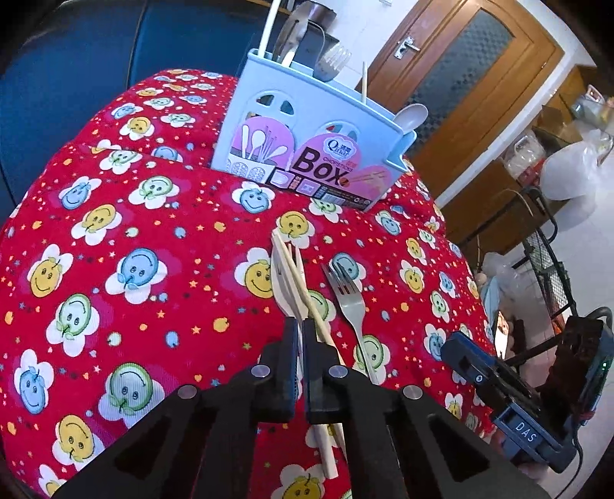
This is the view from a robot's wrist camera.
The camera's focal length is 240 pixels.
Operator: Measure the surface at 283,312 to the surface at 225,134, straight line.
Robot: 0.154 m
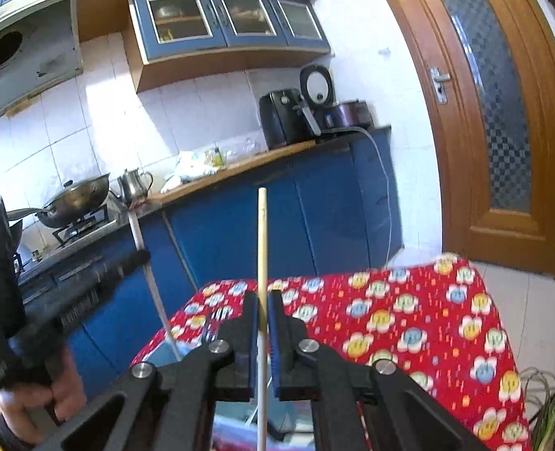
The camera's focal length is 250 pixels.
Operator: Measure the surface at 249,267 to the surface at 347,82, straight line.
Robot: 1.243 m
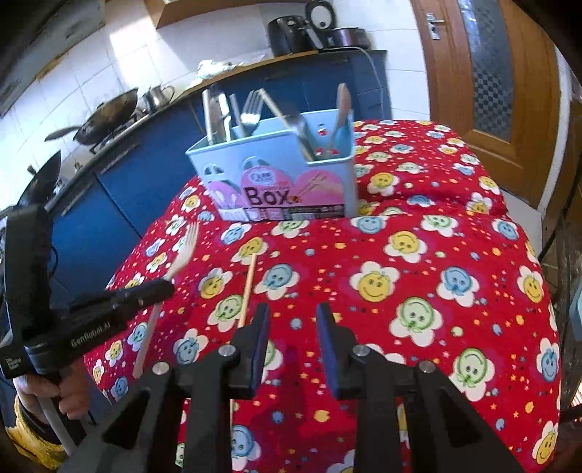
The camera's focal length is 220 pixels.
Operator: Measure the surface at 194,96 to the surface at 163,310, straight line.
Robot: 0.680 m
